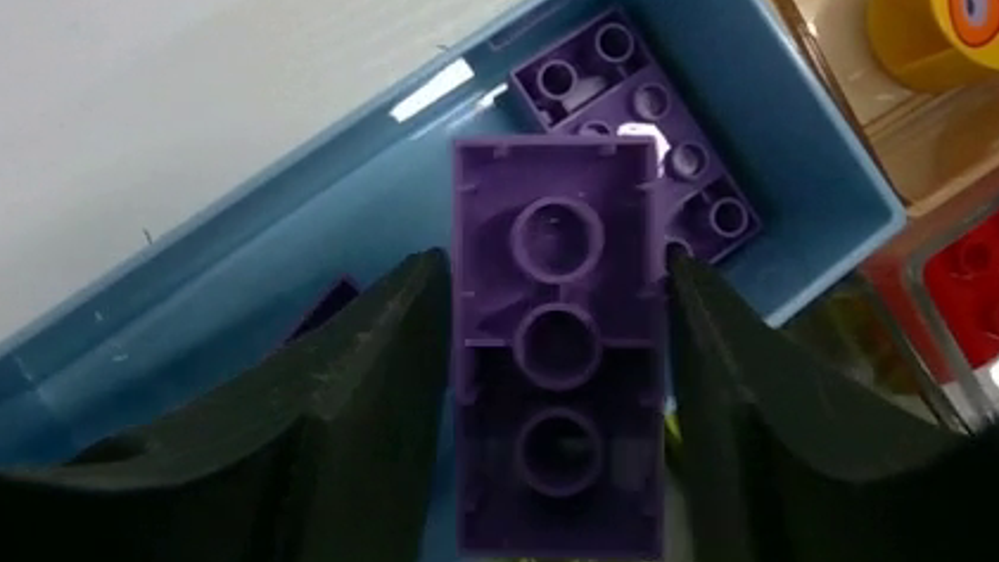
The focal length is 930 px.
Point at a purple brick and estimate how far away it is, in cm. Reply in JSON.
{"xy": [554, 252], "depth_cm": 14.2}
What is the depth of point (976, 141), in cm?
21.2
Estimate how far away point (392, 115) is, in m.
0.185
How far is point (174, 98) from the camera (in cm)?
21.6
